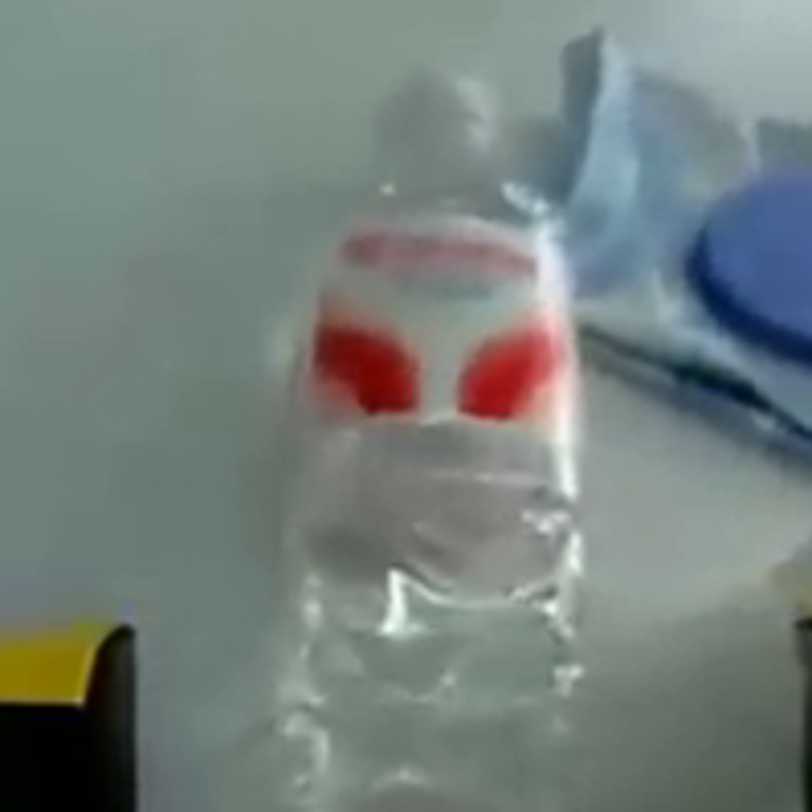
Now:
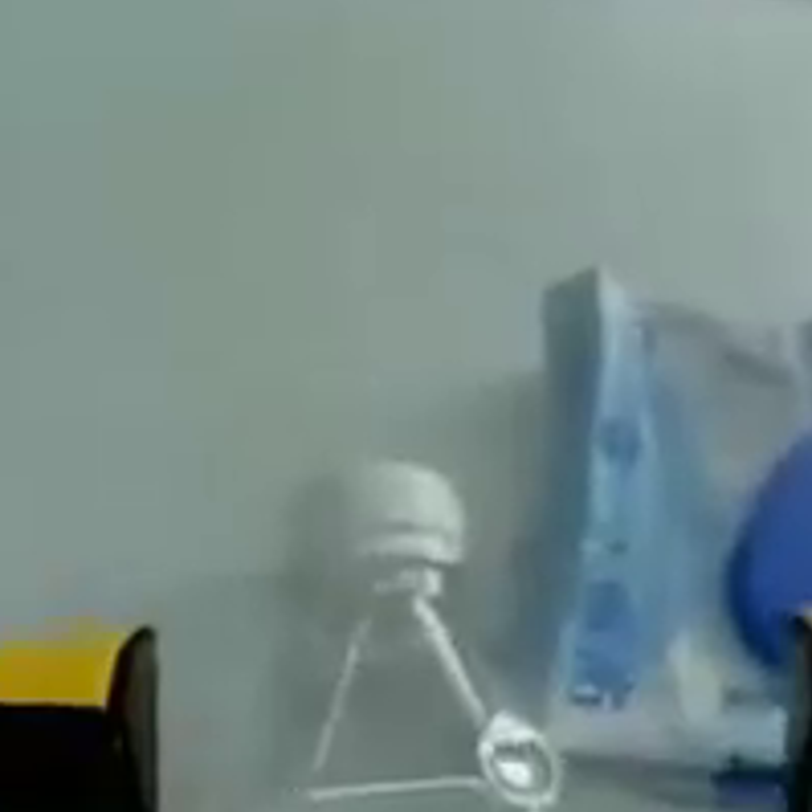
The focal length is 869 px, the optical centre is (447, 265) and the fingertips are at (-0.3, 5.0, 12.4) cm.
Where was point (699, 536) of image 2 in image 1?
[671, 221]
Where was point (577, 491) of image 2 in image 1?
[580, 151]
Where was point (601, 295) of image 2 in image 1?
[604, 48]
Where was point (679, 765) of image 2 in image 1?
[646, 350]
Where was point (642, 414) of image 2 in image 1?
[629, 132]
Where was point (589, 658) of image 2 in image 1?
[574, 253]
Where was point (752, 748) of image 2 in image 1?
[709, 357]
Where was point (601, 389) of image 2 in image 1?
[599, 102]
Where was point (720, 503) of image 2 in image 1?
[689, 205]
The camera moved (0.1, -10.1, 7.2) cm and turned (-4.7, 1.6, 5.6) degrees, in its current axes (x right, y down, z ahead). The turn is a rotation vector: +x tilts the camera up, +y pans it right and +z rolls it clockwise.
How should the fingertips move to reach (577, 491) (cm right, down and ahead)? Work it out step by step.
Same point in image 1: (580, 151)
Lens distortion: small
Corrected for the turn = (580, 151) rotated by (4.7, -1.6, -5.6) degrees = (542, 67)
Disparity in y = 67 - 491 = -424 px
Pixels from centre = 67 - 265 = -198 px
Depth = (focal length × move down - pixels from centre × move ahead) / disparity = (869 × (-10.1) - (-198) × 7.2) / (-424) = (-8776.9 - (-1425.6)) / (-424) = -7351.3 / (-424) = 17.3 cm
Right of the camera ≈ 2.7 cm
Down from the camera ≈ 4.6 cm
Offset = (right, down, depth) - fingertips = (2.7, 4.6, 17.3) - (-0.3, 5.0, 12.4) = (3.0, -0.4, 4.9) cm
Between the fingers? no
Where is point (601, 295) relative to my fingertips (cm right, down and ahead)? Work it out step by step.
Same point in image 1: (604, 48)
Lens distortion: small
Corrected for the turn = (604, 48) rotated by (4.7, -1.6, -5.6) degrees = (557, -42)
Disparity in y = -42 - 295 = -337 px
Pixels from centre = -42 - 265 = -307 px
Depth = (focal length × move down - pixels from centre × move ahead) / disparity = (869 × (-10.1) - (-307) × 7.2) / (-337) = (-8776.9 - (-2210.4)) / (-337) = -6566.5 / (-337) = 19.5 cm
Right of the camera = (x - centre x) × depth / focal length = (601 - 447) × 19.5 / 869 = 3.5 cm
Down from the camera = (y - centre y) × depth / focal length = (295 - 265) × 19.5 / 869 = 0.7 cm
Offset = (right, down, depth) - fingertips = (3.5, 0.7, 19.5) - (-0.3, 5.0, 12.4) = (3.8, -4.3, 7.1) cm
Between the fingers? no
